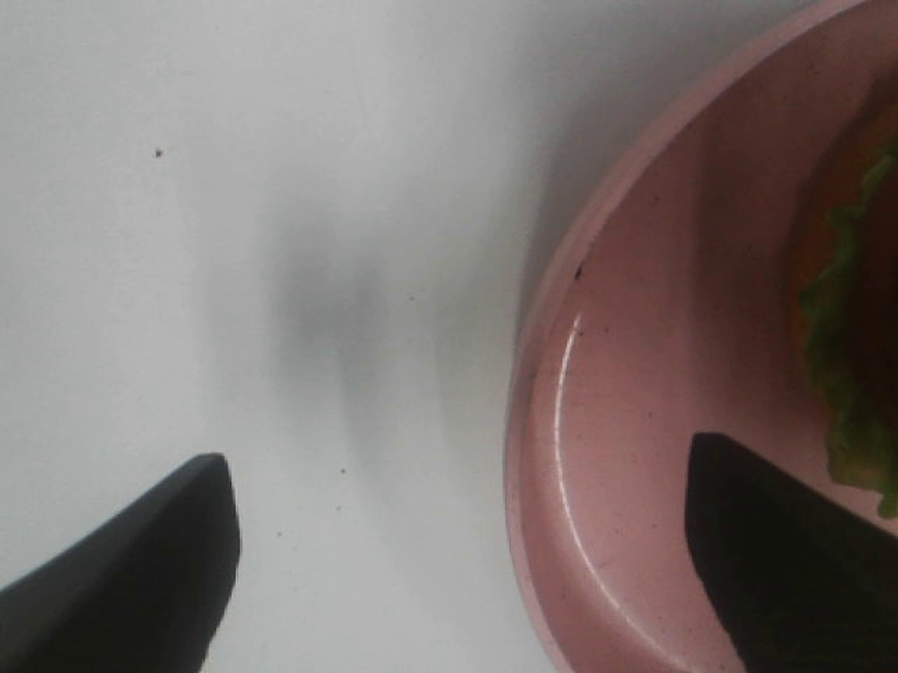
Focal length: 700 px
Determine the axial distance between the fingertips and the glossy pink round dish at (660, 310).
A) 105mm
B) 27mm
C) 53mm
C) 53mm

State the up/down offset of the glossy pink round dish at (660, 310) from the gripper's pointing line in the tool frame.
up: 13mm

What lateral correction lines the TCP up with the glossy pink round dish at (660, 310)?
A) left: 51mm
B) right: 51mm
B) right: 51mm

